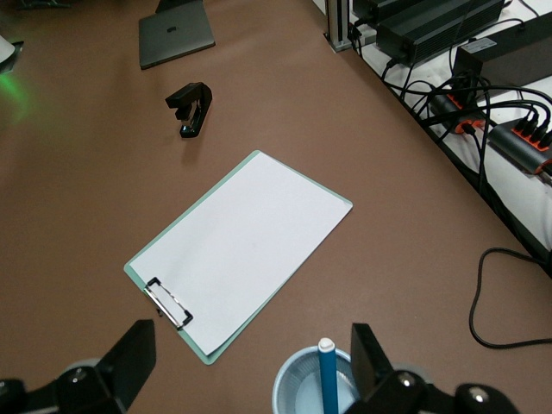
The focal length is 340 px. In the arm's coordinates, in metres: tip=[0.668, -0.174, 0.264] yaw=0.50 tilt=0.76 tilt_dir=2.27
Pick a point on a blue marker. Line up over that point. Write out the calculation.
Blue marker: pixel (327, 376)
Spot straight below the gripper: (309, 394)
Error right in the image ≈ 0.023 m
Error up in the image ≈ 0.005 m
Image right, in the arm's axes = (cos(yaw), sin(yaw)) = (cos(0.50), sin(0.50)) = (0.878, 0.479)
Image up, in the arm's axes = (-sin(yaw), cos(yaw)) = (-0.479, 0.878)
Move = error right * image right + error up * image up = 0.023 * (0.878, 0.479) + 0.005 * (-0.479, 0.878) = (0.018, 0.015) m
Target = tip + move = (0.668, -0.174) + (0.018, 0.015) = (0.686, -0.159) m
Distance to move = sqrt(0.018^2 + 0.015^2) = 0.023 m
Lined up already (within 0.02 m)? 0.023 >= 0.02, so no
